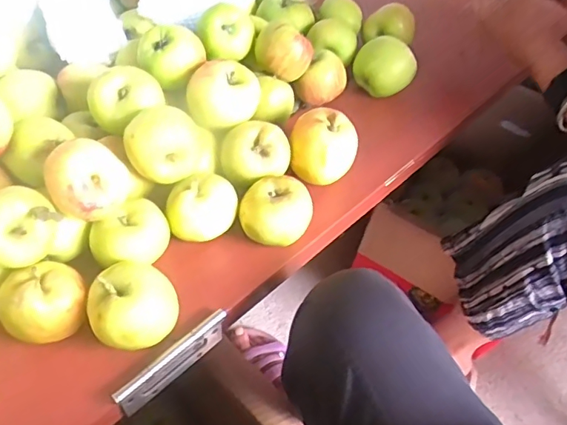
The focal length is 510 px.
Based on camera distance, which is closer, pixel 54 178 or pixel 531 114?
pixel 54 178

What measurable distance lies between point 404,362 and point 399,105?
37.3cm

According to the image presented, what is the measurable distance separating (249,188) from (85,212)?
0.477 feet

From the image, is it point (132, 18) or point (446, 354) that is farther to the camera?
point (132, 18)

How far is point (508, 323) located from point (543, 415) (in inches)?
12.51

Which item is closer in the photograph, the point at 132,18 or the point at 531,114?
the point at 132,18

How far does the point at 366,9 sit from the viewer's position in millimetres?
768

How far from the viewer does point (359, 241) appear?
2.653ft

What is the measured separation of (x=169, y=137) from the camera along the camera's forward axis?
16.74 inches

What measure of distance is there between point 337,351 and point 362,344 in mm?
22

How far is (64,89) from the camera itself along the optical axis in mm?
513

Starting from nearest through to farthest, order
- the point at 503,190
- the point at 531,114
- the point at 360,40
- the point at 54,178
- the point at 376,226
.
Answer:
the point at 54,178, the point at 360,40, the point at 376,226, the point at 531,114, the point at 503,190

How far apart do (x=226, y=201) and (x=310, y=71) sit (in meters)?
0.212

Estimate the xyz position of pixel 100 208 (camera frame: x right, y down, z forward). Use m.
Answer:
(-0.139, -0.003, 0.385)

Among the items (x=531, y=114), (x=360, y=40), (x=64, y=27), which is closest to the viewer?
(x=64, y=27)

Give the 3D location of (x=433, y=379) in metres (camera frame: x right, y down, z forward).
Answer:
(0.105, 0.117, 0.357)

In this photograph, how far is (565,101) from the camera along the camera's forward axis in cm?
54.3

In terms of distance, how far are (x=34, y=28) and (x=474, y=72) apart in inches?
21.44

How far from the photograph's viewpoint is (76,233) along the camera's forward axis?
424 mm

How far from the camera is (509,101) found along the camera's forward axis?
0.968 m

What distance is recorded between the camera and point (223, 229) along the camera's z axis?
45.0 centimetres

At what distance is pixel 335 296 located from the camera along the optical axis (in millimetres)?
379

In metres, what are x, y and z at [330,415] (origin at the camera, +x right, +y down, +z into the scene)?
(0.034, 0.149, 0.372)
